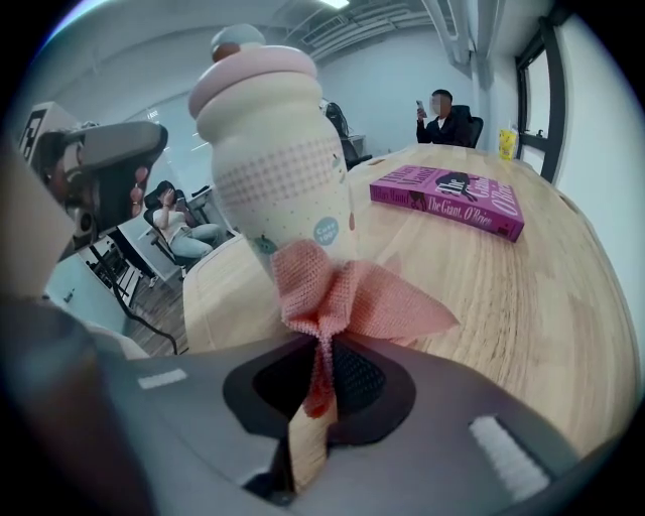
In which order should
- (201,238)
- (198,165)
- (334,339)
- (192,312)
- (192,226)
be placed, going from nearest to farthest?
1. (334,339)
2. (192,312)
3. (201,238)
4. (192,226)
5. (198,165)

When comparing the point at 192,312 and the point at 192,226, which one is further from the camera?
the point at 192,226

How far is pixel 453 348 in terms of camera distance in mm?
80

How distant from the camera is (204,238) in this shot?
1.229 meters

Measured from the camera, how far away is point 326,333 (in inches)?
3.73

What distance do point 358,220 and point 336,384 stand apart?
209 millimetres

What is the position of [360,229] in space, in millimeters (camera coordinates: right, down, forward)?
(51, -36, 211)

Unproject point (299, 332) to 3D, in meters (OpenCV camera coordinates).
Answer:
(-0.017, 0.053, 0.097)

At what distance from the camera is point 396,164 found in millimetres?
441

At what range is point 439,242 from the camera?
15.6cm

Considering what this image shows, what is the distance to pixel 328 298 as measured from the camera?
0.106 meters

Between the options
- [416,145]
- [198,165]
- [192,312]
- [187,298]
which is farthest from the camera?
[198,165]

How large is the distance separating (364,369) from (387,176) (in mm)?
314

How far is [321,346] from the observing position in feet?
0.310

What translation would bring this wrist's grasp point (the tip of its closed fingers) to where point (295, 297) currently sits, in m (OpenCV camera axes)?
(-0.014, -0.022, 0.001)

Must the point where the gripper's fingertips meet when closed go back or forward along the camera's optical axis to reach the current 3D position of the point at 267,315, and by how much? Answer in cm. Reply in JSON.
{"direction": "forward", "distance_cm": 3.4}

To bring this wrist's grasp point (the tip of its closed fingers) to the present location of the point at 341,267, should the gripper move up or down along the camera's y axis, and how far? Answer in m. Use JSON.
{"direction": "up", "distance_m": 0.044}

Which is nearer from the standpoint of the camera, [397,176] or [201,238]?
[397,176]

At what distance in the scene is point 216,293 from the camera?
18.2cm

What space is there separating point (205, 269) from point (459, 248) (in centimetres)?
39.1

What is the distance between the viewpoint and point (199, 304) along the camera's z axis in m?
0.173

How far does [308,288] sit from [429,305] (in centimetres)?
10.1

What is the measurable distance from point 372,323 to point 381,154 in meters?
3.804

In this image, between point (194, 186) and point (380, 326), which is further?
point (194, 186)

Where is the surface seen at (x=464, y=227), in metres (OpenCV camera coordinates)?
(0.190, -0.038, 0.161)

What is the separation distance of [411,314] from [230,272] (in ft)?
0.784

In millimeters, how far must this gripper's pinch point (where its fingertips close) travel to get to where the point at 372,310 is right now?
44
